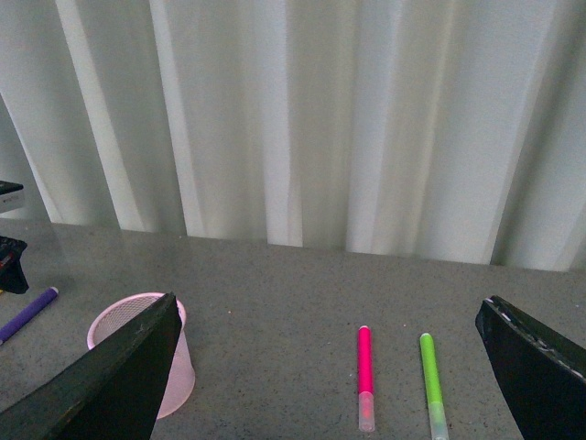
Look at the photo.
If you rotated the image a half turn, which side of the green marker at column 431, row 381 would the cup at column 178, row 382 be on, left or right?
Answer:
right
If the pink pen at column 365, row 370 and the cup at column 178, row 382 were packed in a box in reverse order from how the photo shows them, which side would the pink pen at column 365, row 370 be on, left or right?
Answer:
left
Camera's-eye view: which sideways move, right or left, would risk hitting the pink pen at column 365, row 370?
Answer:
right
